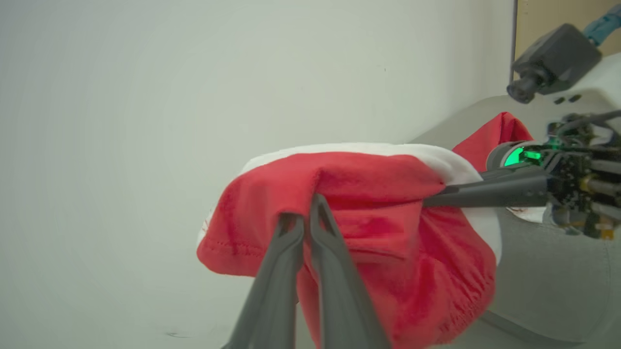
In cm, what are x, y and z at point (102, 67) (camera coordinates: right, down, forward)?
(-32.7, -16.0, 34.9)

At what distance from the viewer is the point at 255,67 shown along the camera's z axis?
494 mm

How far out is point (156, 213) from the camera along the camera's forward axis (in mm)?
433

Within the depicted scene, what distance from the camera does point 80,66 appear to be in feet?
1.094

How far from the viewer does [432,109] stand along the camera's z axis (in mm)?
924

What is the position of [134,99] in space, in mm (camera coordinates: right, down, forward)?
(-297, -118, 383)

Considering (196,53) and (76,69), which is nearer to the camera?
(76,69)

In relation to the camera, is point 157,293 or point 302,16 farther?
point 302,16

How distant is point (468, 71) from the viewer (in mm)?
1064

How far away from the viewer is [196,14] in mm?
411

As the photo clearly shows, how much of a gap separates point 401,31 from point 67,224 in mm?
946

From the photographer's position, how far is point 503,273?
400mm

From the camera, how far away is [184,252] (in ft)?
1.557

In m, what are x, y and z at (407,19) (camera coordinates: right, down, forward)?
(0.314, -0.489, 0.746)

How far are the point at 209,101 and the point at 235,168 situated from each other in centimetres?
14.6

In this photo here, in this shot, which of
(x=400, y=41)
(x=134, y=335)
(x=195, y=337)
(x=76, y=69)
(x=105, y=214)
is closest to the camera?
(x=76, y=69)

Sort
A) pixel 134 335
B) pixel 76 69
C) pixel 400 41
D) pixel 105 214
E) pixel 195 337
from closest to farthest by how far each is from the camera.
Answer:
pixel 76 69
pixel 105 214
pixel 134 335
pixel 195 337
pixel 400 41

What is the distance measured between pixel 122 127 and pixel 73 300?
1.016 feet

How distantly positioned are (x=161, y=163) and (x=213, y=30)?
0.267 meters

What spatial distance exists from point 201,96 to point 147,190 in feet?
0.656

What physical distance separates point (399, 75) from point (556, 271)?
2.108 feet

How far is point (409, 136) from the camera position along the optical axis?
863mm

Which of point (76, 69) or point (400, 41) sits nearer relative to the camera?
point (76, 69)
